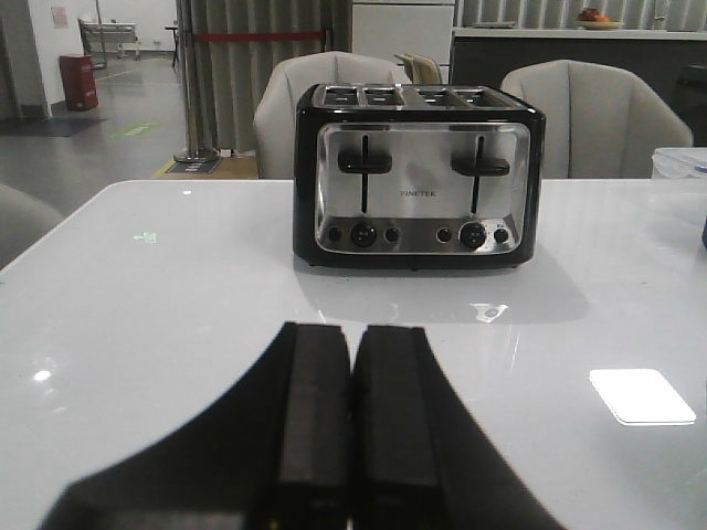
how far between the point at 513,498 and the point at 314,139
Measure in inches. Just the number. 19.3
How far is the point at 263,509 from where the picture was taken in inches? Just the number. 2.5
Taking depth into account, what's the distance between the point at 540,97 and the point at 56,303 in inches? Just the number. 45.7
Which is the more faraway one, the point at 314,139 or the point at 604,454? point at 314,139
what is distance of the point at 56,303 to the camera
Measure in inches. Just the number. 20.6
